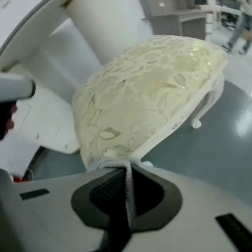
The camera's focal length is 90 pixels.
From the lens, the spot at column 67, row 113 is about 23.4 in away.
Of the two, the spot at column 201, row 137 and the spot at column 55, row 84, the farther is the spot at column 55, row 84.
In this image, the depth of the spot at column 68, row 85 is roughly 30.2 in.
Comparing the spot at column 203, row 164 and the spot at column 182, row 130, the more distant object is the spot at column 182, row 130.
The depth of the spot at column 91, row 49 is 16.1 in.
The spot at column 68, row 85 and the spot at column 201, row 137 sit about 44.8 in from each other.
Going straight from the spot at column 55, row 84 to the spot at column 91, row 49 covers 21.6 in.
